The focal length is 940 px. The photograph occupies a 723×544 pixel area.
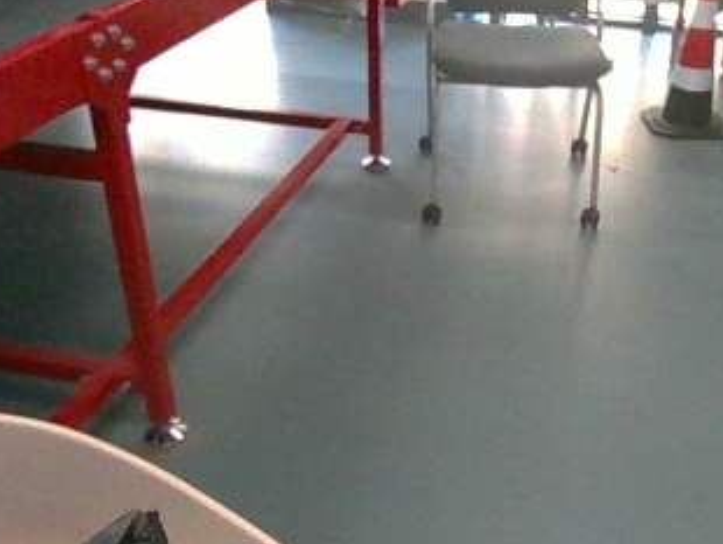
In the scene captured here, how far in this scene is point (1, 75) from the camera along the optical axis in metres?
1.216

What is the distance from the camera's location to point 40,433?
30.1cm

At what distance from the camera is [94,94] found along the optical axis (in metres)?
1.420

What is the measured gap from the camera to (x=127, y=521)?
0.095 m

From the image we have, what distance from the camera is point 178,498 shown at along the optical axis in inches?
11.35
